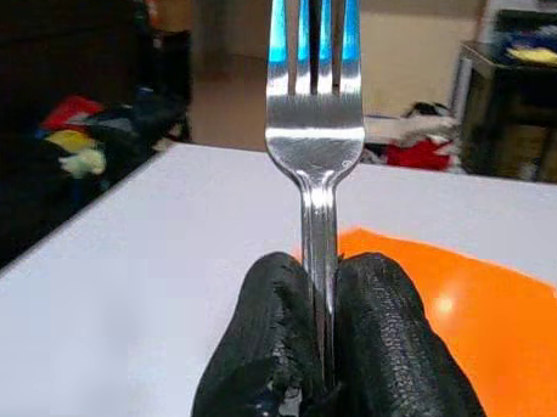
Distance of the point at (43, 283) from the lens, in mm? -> The point at (43, 283) sits about 386 millimeters away.
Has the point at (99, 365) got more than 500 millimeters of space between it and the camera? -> no
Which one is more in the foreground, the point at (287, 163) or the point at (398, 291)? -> the point at (398, 291)
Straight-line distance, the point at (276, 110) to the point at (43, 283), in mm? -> Best guess: 333 millimeters.
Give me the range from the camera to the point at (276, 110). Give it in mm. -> It's about 122 millimeters away.
